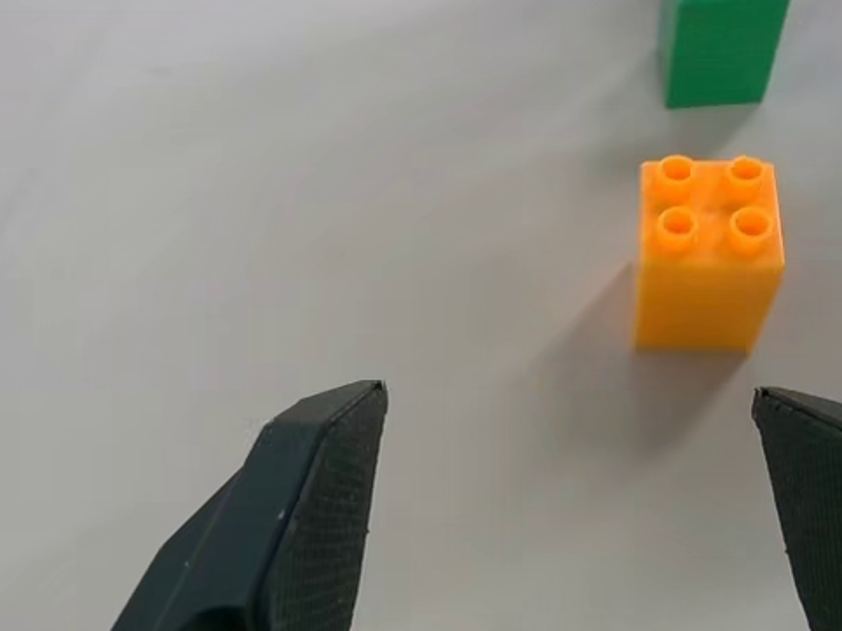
Compared with the spot now at the image centre, does the orange-yellow cube at <710, 230> slip out of the picture earlier or later when the camera turns right?
later

Would you be wrong to say the orange-yellow cube at <710, 230> is in neither the centre nor the left of the picture?
no

